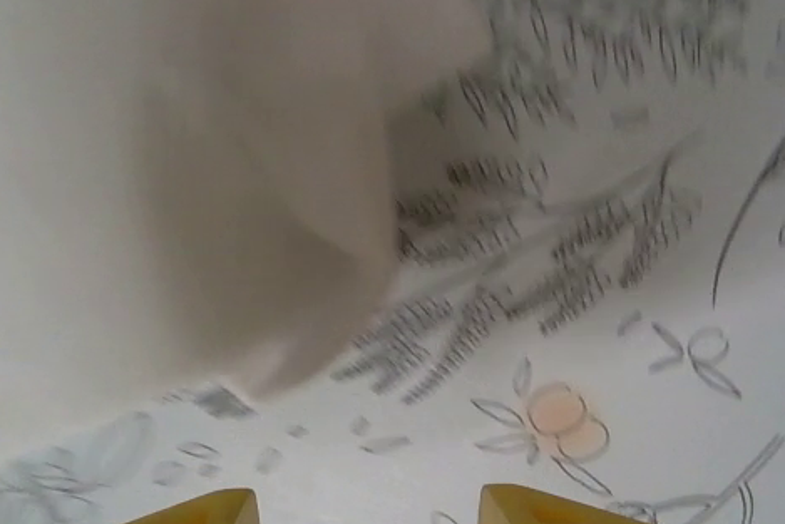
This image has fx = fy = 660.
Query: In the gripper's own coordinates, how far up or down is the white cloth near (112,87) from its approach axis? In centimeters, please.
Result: up by 5.3
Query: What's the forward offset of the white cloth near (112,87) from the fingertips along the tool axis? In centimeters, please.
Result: 4.3
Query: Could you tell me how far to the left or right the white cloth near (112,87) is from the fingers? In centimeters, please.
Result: left by 4.3
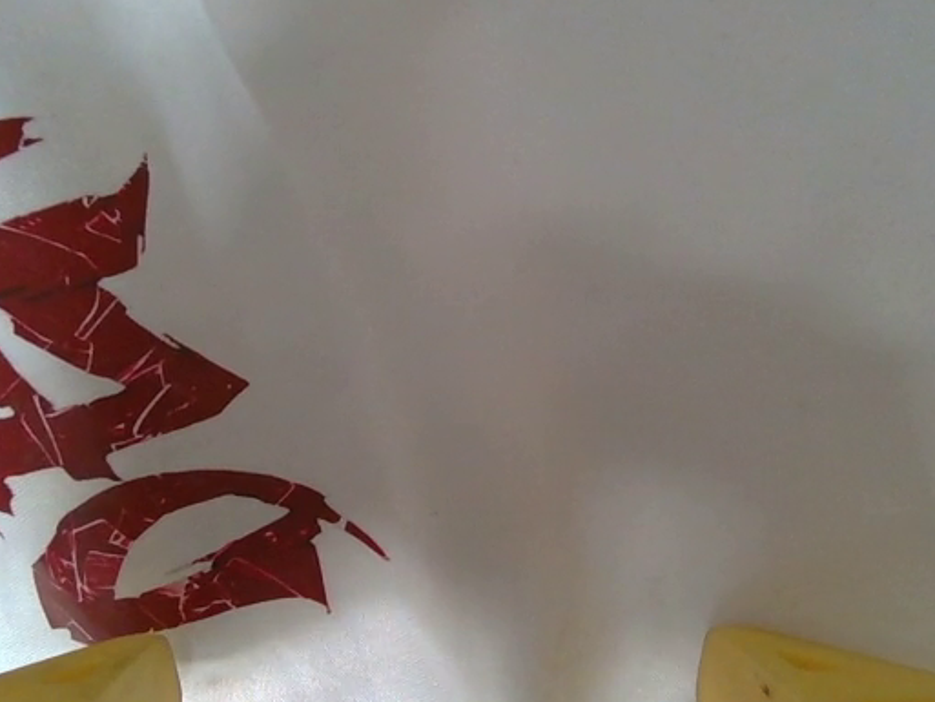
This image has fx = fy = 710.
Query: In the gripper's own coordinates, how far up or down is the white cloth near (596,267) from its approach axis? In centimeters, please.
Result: up by 4.8
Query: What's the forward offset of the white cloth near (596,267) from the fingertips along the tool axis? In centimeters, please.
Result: 1.9
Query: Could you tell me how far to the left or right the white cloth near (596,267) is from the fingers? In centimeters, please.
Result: right by 2.0
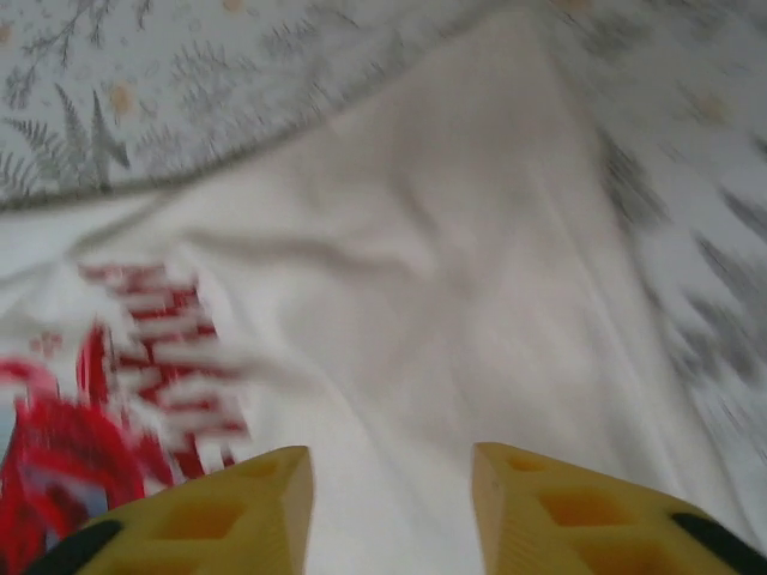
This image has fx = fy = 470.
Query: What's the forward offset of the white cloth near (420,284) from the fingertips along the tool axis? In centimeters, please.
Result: 10.8
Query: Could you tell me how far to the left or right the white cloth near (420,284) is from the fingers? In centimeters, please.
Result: right by 1.3
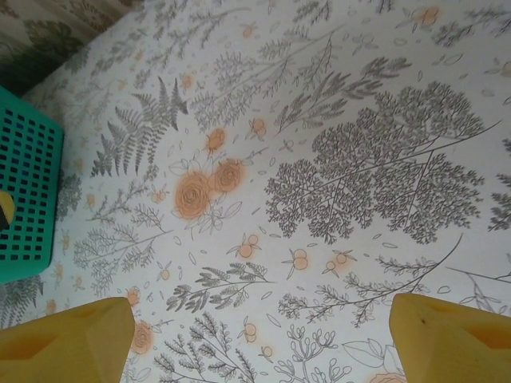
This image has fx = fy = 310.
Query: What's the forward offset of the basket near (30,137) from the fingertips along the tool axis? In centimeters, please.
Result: 29.2
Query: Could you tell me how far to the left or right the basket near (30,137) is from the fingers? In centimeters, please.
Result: left by 27.0
